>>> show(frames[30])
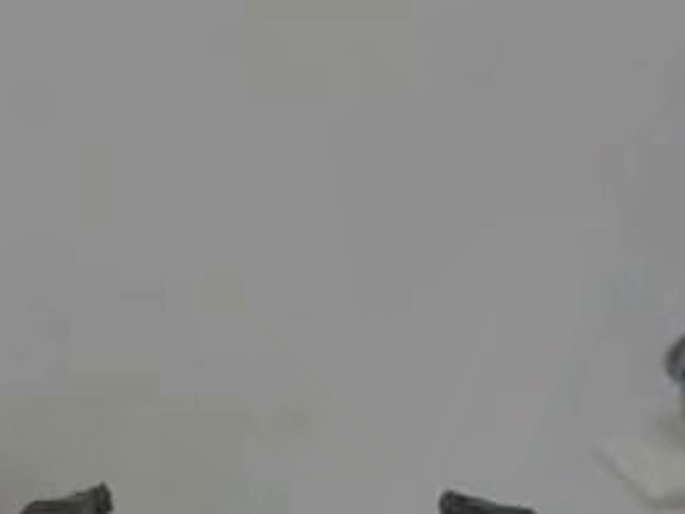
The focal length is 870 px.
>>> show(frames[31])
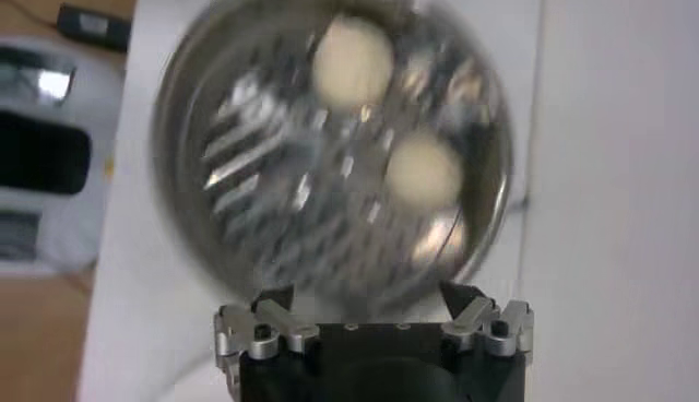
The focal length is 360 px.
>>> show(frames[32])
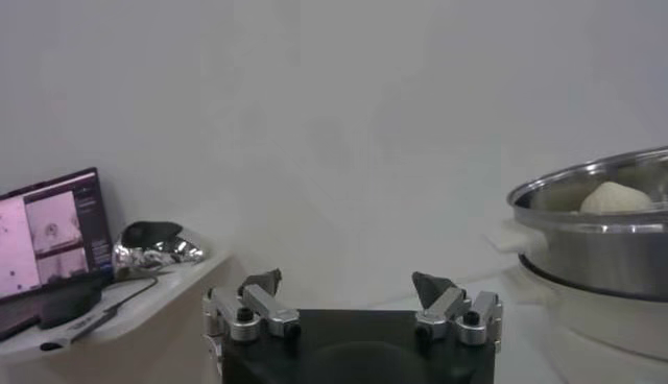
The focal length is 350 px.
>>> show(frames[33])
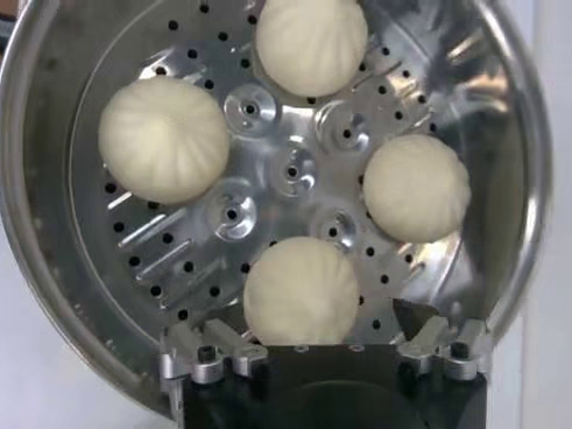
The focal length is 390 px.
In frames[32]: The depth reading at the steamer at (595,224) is eleven inches.
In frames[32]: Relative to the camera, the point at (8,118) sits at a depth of twenty-eight inches.
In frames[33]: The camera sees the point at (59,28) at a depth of eight inches.
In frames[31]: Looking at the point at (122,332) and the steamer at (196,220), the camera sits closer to the steamer at (196,220).
